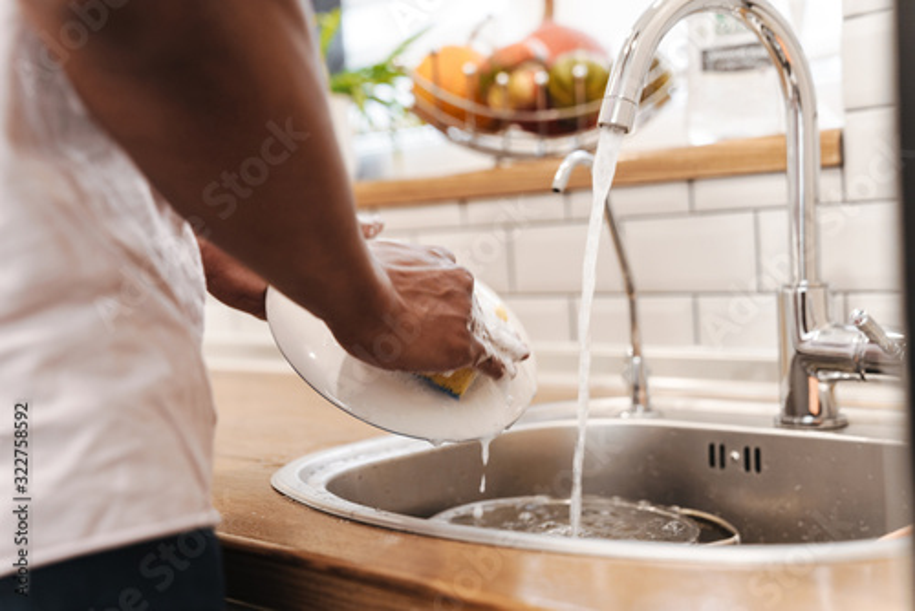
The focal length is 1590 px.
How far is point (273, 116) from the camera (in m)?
0.982
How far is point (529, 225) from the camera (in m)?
1.837
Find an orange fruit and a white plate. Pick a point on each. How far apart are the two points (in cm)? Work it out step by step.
Orange fruit: pixel (449, 81), depth ≈ 185.1 cm
White plate: pixel (398, 386), depth ≈ 130.7 cm
Difference across the image ≈ 33.0 cm
Depth difference = 185.1 - 130.7 = 54.4 cm
Total distance = sqrt(difference across the image^2 + depth difference^2) = sqrt(33.0^2 + 54.4^2) = 63.6 cm
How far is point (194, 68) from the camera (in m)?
0.958
